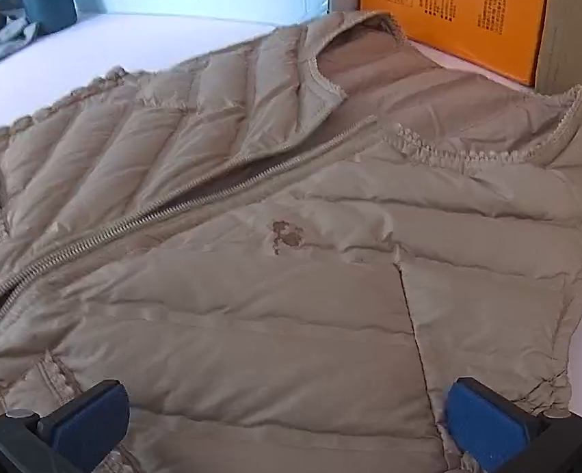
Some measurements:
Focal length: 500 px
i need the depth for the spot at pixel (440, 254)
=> 19.4 centimetres
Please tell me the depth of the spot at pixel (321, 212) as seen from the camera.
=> 21.6 centimetres
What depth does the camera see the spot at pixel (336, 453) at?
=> 14.6 centimetres
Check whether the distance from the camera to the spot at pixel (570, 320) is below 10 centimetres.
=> No
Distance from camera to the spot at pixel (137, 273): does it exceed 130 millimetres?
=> Yes
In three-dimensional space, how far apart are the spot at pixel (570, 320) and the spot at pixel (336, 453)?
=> 9.9 centimetres
